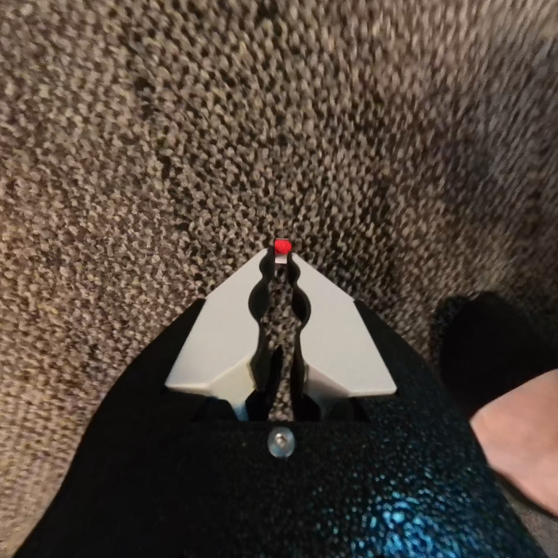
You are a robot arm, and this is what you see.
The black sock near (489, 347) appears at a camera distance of 18.7 centimetres.
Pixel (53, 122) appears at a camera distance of 11.9 centimetres.
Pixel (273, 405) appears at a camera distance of 18.4 centimetres.
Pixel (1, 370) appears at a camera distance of 14.5 centimetres.
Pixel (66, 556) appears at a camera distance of 3.6 centimetres.
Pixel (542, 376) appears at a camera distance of 17.8 centimetres.
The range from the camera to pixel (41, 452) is 16.2 centimetres.
